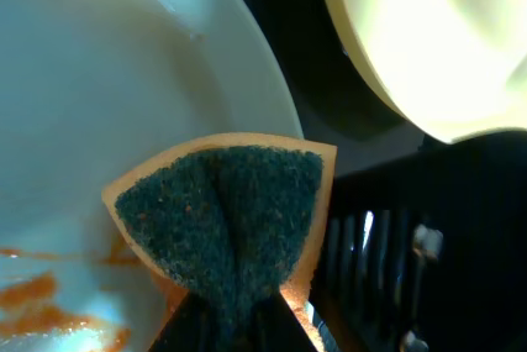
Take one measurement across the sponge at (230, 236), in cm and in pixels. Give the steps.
Real span ~ 4.8 cm
Endpoints: (172, 278), (332, 163)
Span in the image = sqrt((332 - 172)**2 + (278 - 163)**2) = 197 px
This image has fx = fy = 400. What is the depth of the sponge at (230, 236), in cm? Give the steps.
Distance from the camera = focal length * real span / span in the image = 400 * 4.8 / 197 = 9.7 cm
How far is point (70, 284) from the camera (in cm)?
10.4
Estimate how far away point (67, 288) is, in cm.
10.3
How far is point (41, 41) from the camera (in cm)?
9.3
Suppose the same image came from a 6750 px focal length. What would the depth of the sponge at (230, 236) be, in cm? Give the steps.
Distance from the camera = focal length * real span / span in the image = 6750 * 4.8 / 197 = 164.5 cm
